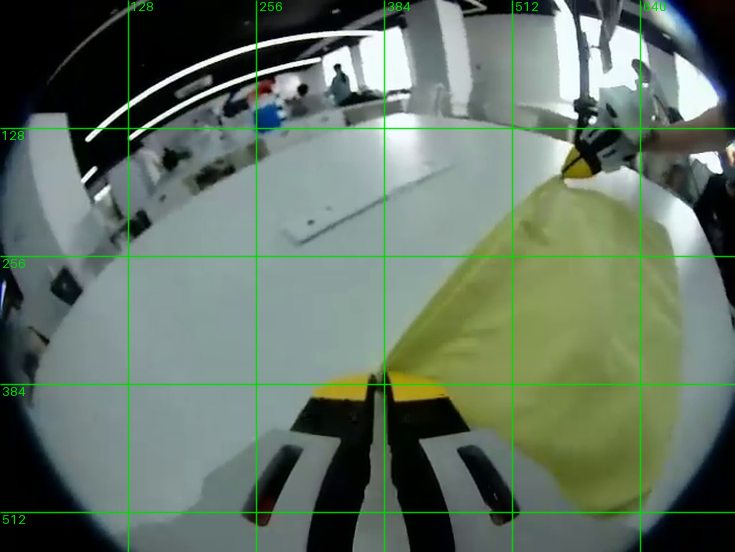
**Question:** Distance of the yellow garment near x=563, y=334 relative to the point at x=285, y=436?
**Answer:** A string stretched from the point at x=285, y=436 to the yellow garment near x=563, y=334 would measure 161 mm.

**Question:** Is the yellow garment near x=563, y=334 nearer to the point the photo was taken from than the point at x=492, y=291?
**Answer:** yes

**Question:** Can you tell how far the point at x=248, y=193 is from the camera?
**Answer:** The point at x=248, y=193 lies at roughly 430 mm from the camera.

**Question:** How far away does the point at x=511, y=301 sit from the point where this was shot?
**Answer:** From where the picture was taken, the point at x=511, y=301 is about 150 mm away.

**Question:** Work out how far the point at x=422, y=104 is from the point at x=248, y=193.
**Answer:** The point at x=422, y=104 and the point at x=248, y=193 sit about 2297 mm from each other.

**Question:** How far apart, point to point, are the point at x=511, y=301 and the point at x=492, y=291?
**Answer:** The vector from the point at x=511, y=301 to the point at x=492, y=291 has a length of 16 mm.

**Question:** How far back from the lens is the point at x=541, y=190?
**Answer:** Along the camera's viewing axis, the point at x=541, y=190 is 255 mm out.

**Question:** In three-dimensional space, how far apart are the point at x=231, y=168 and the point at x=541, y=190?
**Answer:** The direct distance between the point at x=231, y=168 and the point at x=541, y=190 works out to 4360 mm.

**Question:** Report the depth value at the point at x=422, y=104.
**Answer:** Measured from the camera, the point at x=422, y=104 is 2007 mm away.

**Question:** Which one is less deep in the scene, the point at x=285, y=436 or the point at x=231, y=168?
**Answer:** Between the point at x=285, y=436 and the point at x=231, y=168, the one closer to the camera is the point at x=285, y=436.

